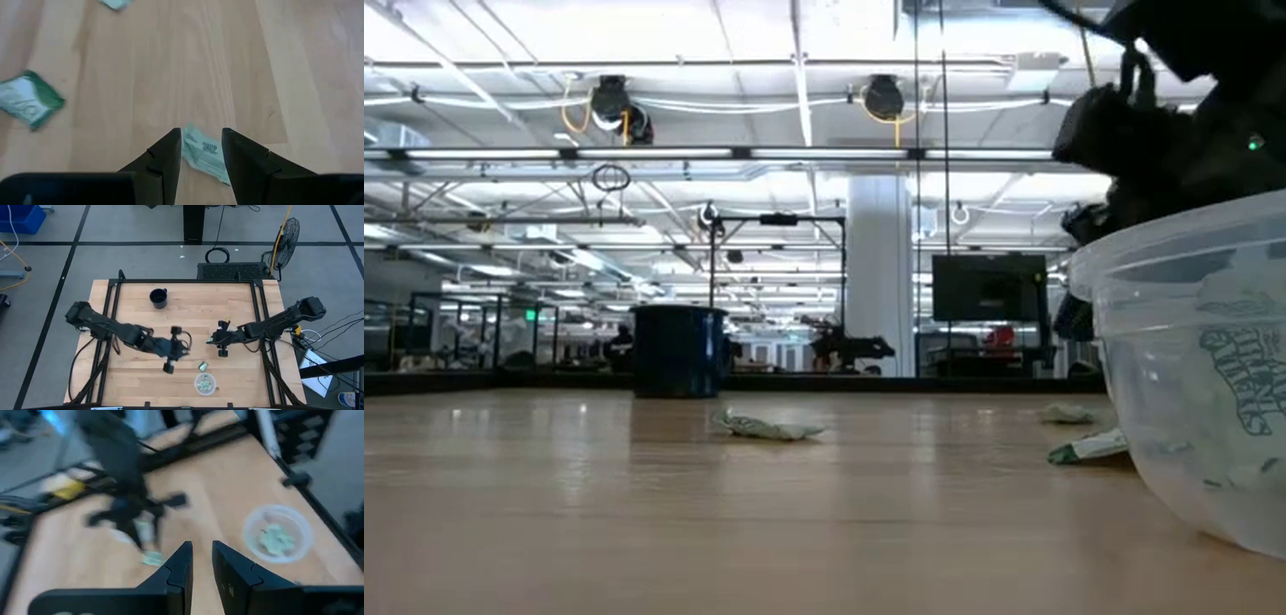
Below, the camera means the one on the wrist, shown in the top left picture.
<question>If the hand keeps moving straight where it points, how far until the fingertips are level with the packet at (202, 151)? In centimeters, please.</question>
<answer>3.2 centimeters</answer>
